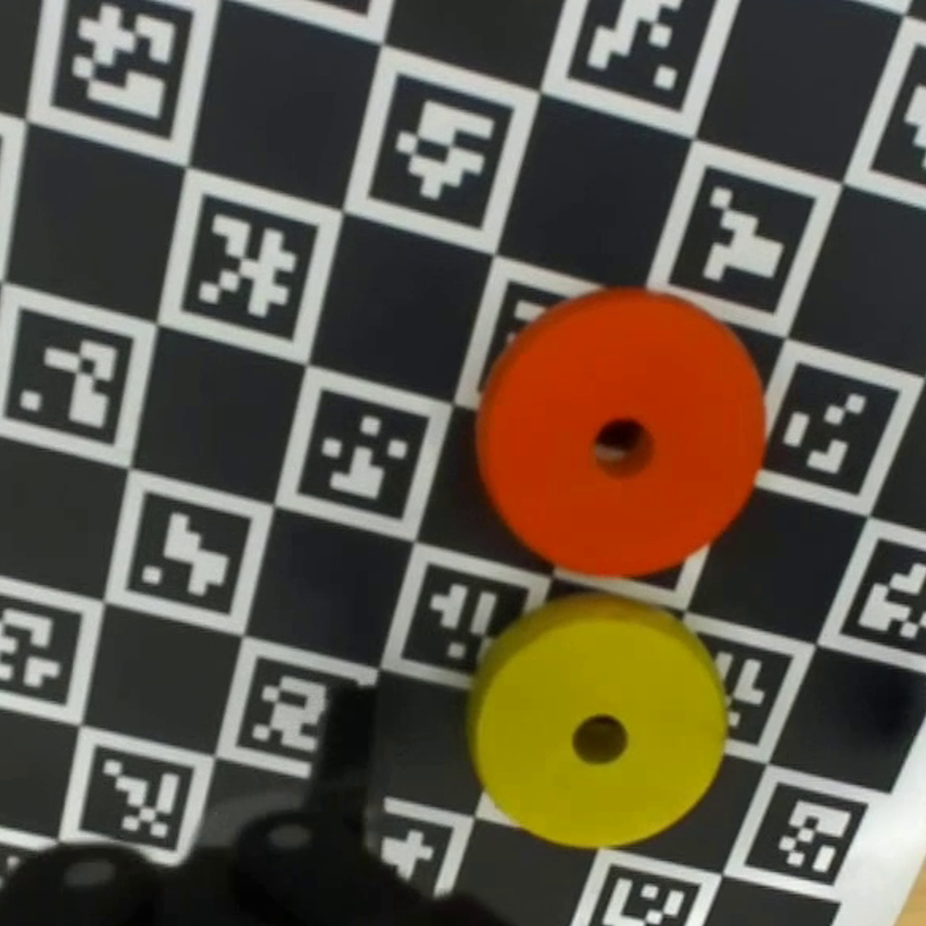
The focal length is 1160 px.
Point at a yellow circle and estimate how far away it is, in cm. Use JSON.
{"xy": [541, 684], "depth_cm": 15.9}
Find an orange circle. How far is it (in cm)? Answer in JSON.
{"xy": [563, 398], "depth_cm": 14.6}
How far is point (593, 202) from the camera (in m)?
0.148
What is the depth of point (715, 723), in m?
0.162
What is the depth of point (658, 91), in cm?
14.4
